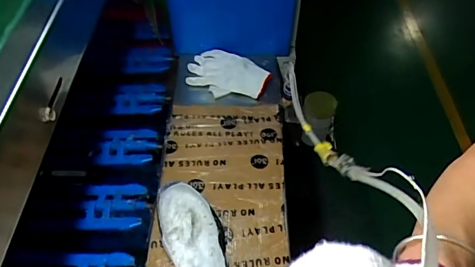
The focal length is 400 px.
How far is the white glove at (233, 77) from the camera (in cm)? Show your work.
Opposite edges: (187, 64), (264, 88)
Actual size ≈ 18.9 cm
Apparent size = √((264 - 187)² + (88 - 64)²) = 81 px
Depth = focal length · actual size / apparent size = 400 · 18.9 / 81 = 93.3 cm
